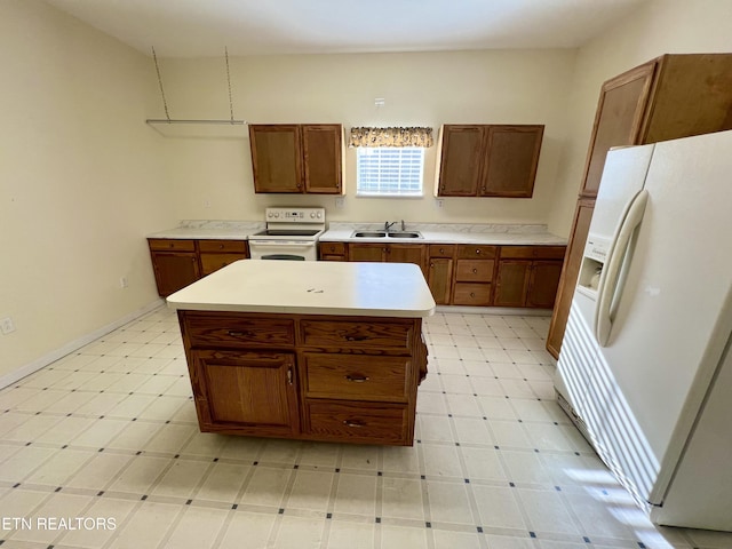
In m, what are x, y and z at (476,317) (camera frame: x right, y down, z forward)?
(1.25, 0.48, 3.36)

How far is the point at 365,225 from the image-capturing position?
3.72m

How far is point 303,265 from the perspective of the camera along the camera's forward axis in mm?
1934

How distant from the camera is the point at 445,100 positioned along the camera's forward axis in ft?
10.9

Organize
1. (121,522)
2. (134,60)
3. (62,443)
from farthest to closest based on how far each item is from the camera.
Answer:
(134,60)
(62,443)
(121,522)

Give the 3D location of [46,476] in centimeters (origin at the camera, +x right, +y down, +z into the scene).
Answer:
(-162, 102, 150)

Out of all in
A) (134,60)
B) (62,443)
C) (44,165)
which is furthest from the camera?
(134,60)

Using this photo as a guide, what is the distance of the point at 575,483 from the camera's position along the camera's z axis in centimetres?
150

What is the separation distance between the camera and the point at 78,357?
2518 millimetres

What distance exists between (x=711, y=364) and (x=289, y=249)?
3.06 meters

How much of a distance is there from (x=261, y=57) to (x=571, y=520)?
4.58 m

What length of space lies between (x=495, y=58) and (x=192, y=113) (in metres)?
3.47

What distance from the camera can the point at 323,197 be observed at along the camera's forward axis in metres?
3.69

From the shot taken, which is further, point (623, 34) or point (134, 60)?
point (134, 60)

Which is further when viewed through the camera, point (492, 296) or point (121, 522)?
point (492, 296)

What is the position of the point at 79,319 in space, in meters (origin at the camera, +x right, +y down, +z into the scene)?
(-2.57, 0.40, 2.66)

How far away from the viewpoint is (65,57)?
2.45m

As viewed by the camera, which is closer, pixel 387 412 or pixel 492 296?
pixel 387 412

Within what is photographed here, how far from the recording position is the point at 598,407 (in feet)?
5.02

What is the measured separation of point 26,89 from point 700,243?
4.08 meters

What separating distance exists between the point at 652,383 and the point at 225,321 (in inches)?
73.1

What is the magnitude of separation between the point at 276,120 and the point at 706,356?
3955 millimetres

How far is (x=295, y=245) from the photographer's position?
321 cm
